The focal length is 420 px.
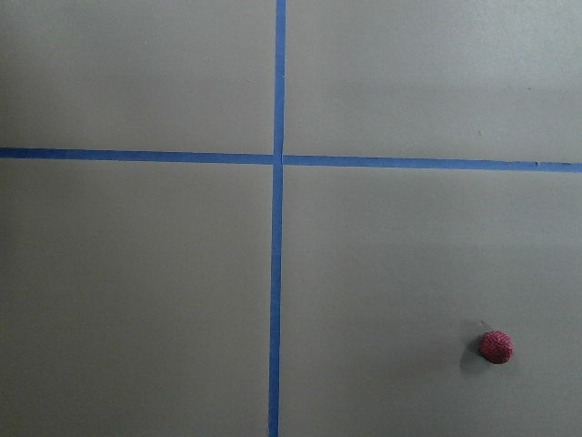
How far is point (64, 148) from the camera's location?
1.339ft

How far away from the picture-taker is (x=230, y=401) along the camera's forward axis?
1.329 ft

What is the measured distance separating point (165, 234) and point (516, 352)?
367mm

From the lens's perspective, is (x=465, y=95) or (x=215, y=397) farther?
(x=465, y=95)

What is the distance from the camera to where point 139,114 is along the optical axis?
16.27 inches

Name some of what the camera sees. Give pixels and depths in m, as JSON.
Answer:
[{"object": "berry", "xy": [496, 347], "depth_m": 0.392}]

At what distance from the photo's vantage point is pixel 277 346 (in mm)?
410

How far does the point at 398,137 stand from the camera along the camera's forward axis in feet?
1.396

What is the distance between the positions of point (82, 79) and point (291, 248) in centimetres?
26.2

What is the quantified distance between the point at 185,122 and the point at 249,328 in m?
0.210

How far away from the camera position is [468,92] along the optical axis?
1.415 feet

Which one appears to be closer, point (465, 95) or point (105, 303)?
point (105, 303)

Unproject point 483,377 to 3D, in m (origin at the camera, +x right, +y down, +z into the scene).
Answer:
(0.190, 0.155, 0.419)

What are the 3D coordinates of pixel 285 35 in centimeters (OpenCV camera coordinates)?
(-0.6, -18.6, 42.4)

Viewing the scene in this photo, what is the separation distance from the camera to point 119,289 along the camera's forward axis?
405mm

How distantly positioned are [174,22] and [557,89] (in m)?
0.398

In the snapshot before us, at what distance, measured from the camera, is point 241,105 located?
1.374 feet
